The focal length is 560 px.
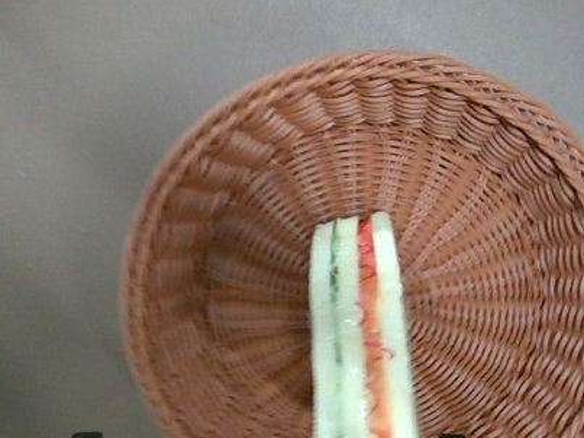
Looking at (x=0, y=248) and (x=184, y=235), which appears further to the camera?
(x=0, y=248)

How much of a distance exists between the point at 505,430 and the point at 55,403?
31.1 cm

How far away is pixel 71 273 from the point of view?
387 millimetres

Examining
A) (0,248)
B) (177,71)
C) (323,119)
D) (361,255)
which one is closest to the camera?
(361,255)

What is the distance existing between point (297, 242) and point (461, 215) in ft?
0.34

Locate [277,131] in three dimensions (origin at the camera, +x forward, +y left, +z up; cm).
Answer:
(33.7, 0.8, 5.1)

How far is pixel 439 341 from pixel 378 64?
0.18m

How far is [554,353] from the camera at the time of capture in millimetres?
331

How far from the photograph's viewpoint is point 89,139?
37.2cm

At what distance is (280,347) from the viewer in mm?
369

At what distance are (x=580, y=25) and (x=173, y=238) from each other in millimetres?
272

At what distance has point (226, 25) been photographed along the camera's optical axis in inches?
13.85

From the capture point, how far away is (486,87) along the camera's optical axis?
0.965 feet

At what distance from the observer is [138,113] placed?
366 mm

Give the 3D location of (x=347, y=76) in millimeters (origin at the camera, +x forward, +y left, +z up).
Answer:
(305, -30, 76)

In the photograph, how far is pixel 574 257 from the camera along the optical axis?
317 millimetres

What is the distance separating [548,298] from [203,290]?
21.8 cm

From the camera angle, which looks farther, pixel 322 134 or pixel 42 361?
pixel 42 361

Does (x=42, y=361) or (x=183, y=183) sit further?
(x=42, y=361)

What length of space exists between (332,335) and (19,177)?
0.24 m

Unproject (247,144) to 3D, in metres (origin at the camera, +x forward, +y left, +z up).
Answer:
(0.338, 0.026, 0.043)

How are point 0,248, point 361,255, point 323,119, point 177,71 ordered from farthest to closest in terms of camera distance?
point 0,248
point 177,71
point 323,119
point 361,255

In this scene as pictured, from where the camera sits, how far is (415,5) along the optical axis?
33.8 centimetres
